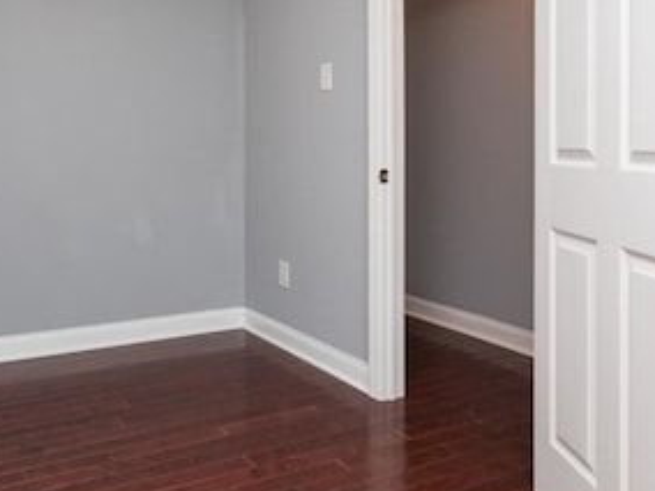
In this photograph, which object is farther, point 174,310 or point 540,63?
point 174,310

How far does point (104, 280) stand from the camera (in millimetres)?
3489

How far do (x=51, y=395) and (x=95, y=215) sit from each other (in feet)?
3.18

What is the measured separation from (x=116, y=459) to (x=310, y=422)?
74 cm

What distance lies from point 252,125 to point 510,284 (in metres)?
1.61

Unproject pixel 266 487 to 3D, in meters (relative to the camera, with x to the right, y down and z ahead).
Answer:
(-0.21, 0.74, 2.21)

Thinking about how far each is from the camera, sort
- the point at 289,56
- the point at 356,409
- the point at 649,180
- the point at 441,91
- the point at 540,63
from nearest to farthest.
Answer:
1. the point at 649,180
2. the point at 540,63
3. the point at 356,409
4. the point at 289,56
5. the point at 441,91

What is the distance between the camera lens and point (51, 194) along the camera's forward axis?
3282mm

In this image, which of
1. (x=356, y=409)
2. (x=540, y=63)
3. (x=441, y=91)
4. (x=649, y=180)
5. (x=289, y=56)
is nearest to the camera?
(x=649, y=180)

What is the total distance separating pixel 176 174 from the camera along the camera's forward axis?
3.66m

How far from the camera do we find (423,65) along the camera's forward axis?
4.14 metres

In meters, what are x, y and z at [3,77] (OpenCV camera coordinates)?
(-1.58, -0.82, 3.07)

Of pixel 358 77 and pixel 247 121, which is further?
pixel 247 121

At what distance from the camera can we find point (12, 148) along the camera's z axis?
3136 mm

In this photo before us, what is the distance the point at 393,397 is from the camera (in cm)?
296

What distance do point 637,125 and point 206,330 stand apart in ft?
8.98

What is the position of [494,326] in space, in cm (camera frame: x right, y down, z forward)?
(86, 41, 387)

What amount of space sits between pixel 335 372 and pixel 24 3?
2.31m

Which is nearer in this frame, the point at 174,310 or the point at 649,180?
the point at 649,180

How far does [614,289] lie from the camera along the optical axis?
1.73 meters

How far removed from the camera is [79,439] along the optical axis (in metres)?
2.48

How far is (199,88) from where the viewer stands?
12.0 ft

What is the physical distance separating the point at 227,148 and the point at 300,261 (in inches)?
33.7
